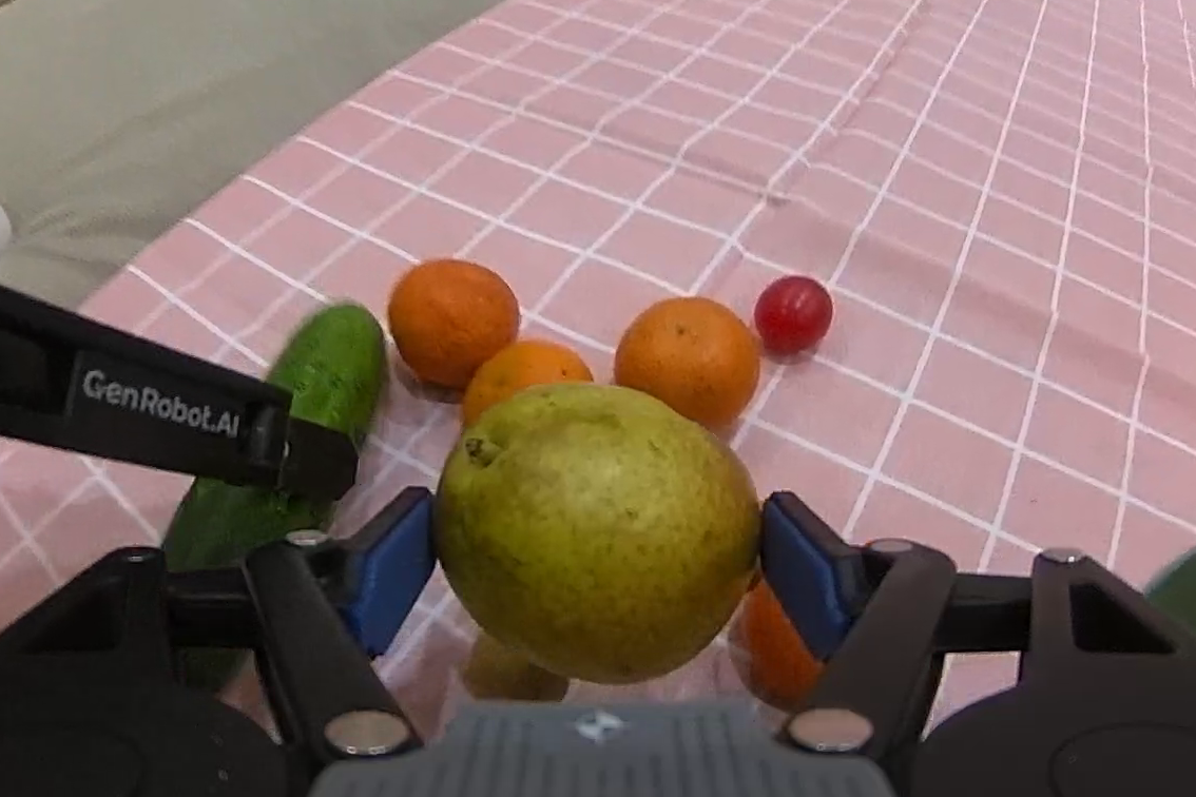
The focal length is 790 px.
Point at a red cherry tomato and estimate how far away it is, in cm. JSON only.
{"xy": [791, 313], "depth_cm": 27.8}
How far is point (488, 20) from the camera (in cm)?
48.2
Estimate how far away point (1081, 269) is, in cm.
32.3
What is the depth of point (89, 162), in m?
0.393
